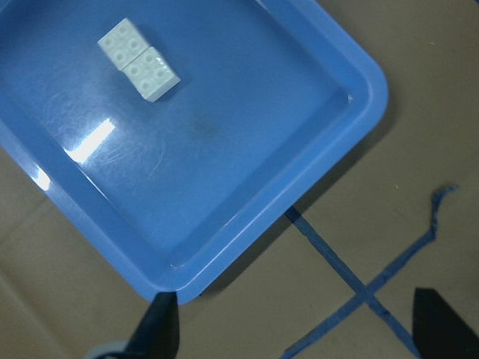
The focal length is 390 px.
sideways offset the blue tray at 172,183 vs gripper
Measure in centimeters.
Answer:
9.5 cm left
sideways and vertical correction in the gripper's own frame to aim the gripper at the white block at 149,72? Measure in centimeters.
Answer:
10.9 cm left, 11.2 cm up
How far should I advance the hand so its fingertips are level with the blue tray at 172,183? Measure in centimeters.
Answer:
roughly 18.6 cm
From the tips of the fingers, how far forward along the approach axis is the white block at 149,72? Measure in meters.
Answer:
roughly 0.178 m
